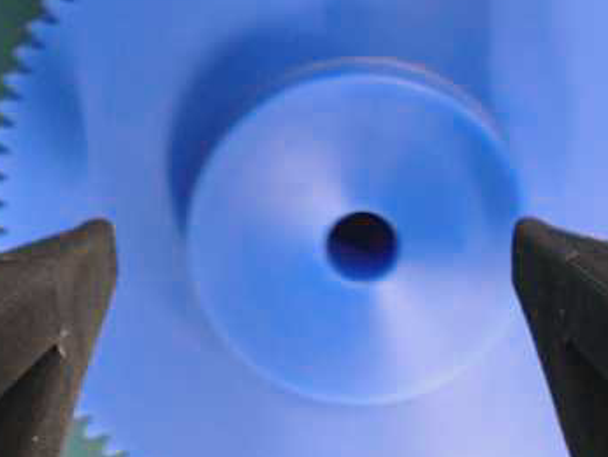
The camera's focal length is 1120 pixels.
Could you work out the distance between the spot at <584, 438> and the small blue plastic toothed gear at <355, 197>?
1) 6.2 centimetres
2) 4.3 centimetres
1
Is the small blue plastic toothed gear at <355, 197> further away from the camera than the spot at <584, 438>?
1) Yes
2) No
1
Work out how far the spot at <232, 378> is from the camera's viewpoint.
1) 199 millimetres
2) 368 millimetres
1
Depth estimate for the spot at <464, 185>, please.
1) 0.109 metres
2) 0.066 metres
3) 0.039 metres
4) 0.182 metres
4
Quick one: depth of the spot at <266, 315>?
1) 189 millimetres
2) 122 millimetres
1
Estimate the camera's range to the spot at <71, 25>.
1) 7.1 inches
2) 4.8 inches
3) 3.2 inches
1
